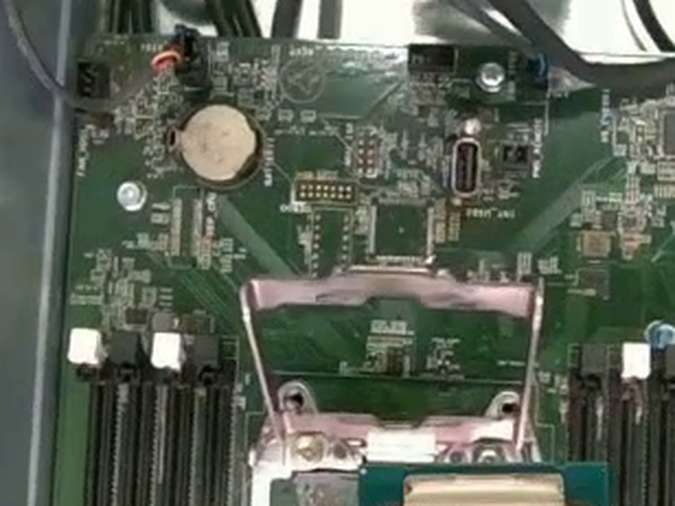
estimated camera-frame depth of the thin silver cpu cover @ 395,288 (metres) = 0.23
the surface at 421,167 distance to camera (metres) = 0.23
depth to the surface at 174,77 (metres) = 0.24
